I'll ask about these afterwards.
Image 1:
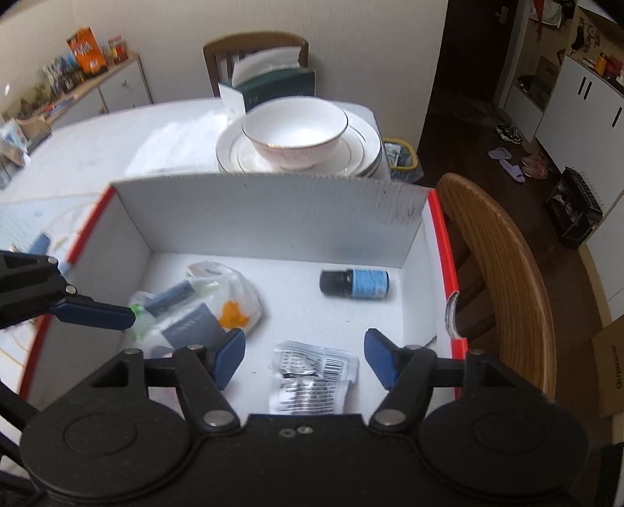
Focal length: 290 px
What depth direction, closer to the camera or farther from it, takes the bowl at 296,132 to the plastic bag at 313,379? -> closer
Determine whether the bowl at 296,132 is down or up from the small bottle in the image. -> up
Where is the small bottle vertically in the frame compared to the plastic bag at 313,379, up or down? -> up
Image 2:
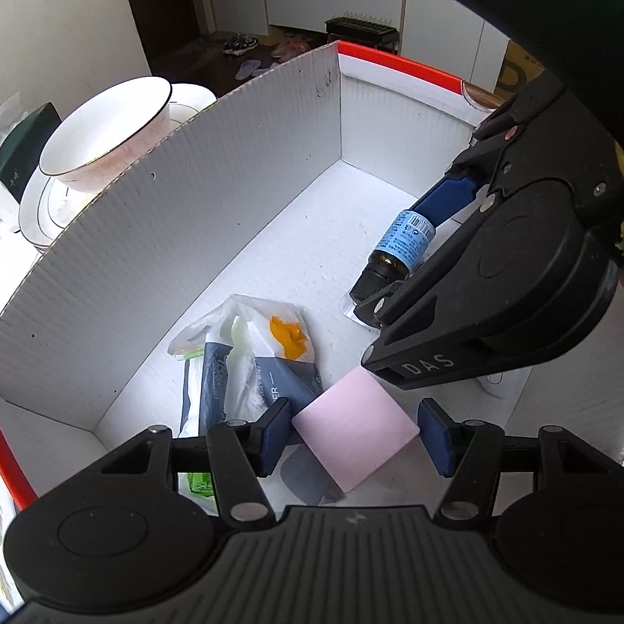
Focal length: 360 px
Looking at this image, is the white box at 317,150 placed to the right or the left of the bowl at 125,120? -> right
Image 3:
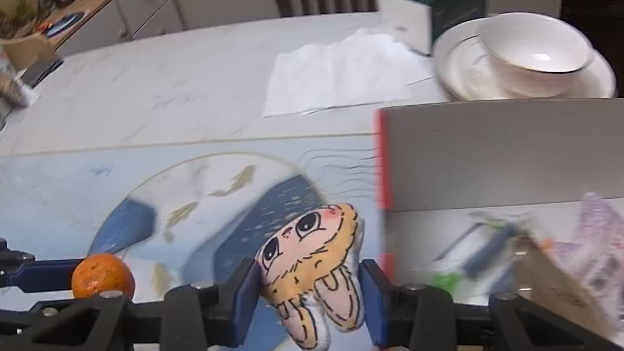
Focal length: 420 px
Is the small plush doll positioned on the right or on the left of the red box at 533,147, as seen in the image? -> left
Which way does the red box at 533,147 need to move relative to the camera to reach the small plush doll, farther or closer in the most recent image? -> closer
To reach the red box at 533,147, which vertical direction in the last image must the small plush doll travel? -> up
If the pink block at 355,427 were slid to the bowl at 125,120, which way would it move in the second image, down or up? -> up
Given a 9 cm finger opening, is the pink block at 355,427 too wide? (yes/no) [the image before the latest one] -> no
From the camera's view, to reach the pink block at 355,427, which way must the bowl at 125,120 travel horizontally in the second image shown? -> right
